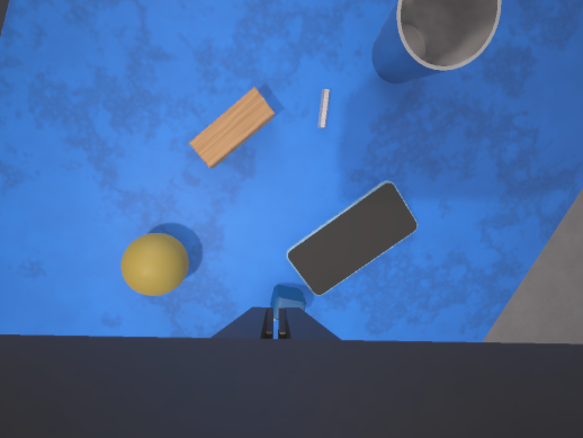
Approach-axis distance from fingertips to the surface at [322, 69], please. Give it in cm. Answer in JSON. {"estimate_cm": 22.3}
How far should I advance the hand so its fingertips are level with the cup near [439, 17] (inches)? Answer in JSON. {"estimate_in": 7.9}
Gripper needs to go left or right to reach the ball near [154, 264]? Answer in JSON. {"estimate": "left"}
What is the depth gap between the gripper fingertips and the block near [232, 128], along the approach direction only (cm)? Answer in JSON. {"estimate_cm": 18.9}
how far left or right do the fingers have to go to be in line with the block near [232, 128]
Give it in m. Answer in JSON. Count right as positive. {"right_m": -0.044}
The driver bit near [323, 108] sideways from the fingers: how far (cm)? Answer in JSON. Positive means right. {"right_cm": 5.0}
